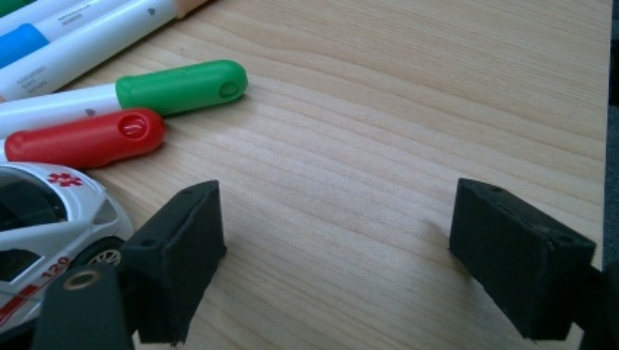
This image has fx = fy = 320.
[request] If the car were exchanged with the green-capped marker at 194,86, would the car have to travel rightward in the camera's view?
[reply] Yes
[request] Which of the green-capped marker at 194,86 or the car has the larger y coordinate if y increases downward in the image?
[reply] The car
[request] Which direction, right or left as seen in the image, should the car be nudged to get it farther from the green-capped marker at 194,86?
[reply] Left
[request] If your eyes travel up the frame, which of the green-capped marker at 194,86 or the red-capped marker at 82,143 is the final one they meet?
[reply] The green-capped marker
